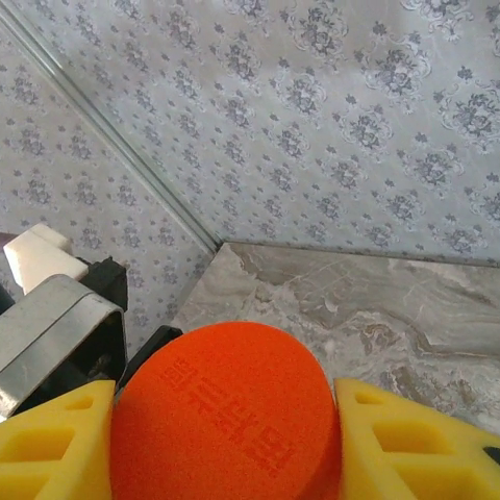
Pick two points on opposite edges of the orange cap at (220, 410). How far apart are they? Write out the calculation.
True size ≈ 4.7 cm
Endpoints: (114, 410), (335, 410)
Apparent size = 335 - 114 = 221 px
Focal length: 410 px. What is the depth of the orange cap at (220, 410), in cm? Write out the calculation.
Distance from the camera = focal length · true size / apparent size = 410 · 4.7 / 221 = 8.7 cm
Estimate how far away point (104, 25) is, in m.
0.578
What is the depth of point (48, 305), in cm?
10.6
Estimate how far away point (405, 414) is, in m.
0.075
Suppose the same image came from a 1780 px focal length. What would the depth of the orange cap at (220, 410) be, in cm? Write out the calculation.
Distance from the camera = focal length · true size / apparent size = 1780 · 4.7 / 221 = 37.9 cm
